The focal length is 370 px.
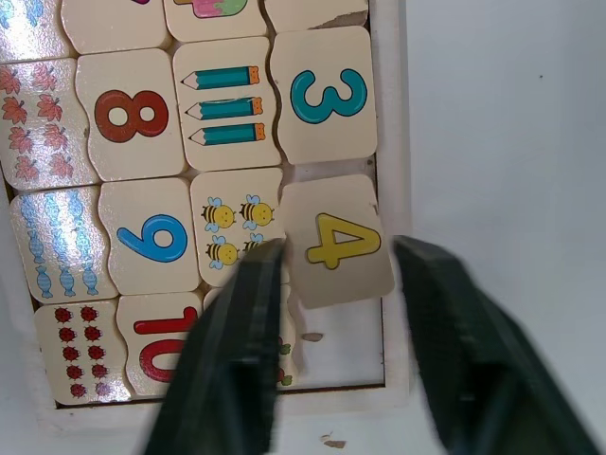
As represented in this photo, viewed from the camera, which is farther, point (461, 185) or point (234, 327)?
point (461, 185)

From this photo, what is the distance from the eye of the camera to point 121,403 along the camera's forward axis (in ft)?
0.426

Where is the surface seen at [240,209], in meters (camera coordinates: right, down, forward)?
(-0.019, -0.006, 0.112)

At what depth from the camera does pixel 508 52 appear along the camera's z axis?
4.11 inches

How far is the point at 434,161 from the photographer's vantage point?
0.111 metres

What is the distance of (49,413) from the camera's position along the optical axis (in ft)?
0.435

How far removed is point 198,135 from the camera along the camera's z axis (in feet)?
0.351

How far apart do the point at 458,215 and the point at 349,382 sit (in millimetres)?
67

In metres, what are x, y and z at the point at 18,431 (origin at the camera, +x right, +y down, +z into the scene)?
(-0.105, 0.074, 0.135)

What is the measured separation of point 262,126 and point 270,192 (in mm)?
19

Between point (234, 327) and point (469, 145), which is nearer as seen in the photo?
point (234, 327)

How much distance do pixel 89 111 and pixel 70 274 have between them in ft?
0.168

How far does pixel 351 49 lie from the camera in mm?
102

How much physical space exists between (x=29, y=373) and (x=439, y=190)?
0.497 ft

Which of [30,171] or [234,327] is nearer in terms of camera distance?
[234,327]

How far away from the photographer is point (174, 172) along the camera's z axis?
0.359 ft

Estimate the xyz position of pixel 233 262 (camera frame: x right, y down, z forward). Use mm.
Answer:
(-22, 10, 116)

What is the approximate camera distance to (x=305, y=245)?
0.332ft

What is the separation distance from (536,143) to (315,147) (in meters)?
0.066

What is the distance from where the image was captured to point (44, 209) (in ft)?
0.368

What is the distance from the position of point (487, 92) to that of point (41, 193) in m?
0.135
